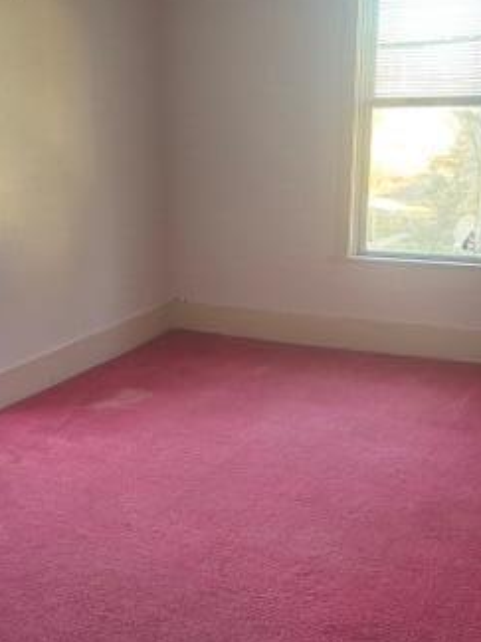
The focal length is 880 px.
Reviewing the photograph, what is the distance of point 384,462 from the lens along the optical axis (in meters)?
3.76

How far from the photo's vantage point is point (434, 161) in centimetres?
508

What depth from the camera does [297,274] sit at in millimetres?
5501

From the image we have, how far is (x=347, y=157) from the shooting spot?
5217 mm

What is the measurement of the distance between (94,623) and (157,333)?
330 cm

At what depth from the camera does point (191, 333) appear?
5818 millimetres

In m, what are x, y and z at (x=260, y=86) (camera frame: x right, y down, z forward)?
(0.11, -1.38, 5.38)

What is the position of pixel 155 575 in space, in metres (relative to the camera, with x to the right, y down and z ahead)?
(-0.28, 0.84, 2.84)

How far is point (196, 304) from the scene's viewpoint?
584 cm

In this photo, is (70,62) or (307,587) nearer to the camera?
(307,587)

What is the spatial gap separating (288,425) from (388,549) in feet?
4.08

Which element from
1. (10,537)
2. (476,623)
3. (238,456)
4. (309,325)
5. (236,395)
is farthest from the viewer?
(309,325)

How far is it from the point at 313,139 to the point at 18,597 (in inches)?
134

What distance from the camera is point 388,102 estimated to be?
5106 mm

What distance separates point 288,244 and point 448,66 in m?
1.32

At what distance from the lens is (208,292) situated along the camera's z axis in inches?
228

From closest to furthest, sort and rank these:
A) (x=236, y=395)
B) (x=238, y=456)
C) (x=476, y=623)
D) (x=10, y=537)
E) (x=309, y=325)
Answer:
1. (x=476, y=623)
2. (x=10, y=537)
3. (x=238, y=456)
4. (x=236, y=395)
5. (x=309, y=325)

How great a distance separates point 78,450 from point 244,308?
208 centimetres

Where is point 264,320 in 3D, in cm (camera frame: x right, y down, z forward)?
(15, 0, 565)

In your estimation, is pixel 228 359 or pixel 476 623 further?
pixel 228 359

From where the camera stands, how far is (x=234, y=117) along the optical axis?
549 cm

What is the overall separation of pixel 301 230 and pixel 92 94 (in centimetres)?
146
